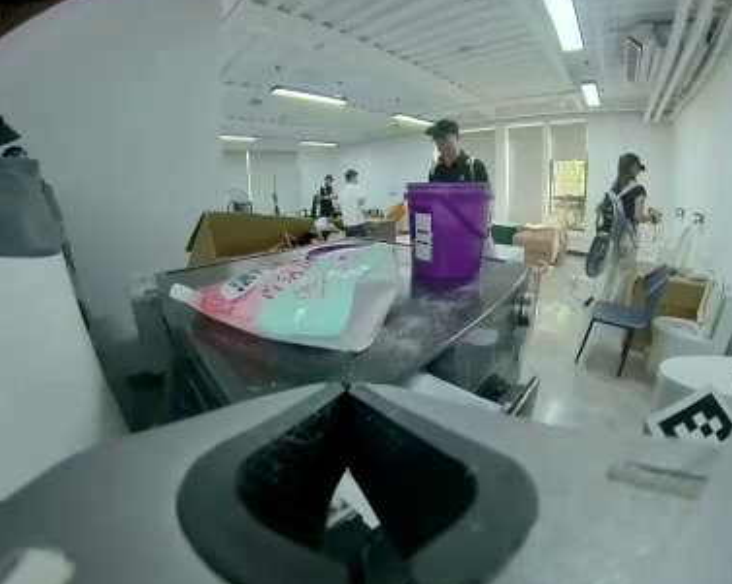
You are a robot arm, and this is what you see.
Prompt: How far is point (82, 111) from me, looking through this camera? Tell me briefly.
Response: I'd estimate 0.73 m.

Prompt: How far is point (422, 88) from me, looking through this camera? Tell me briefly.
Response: I'd estimate 3.43 m.

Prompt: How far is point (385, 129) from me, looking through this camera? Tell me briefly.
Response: I'd estimate 4.31 m.

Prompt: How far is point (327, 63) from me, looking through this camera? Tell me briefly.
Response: I'd estimate 2.61 m.

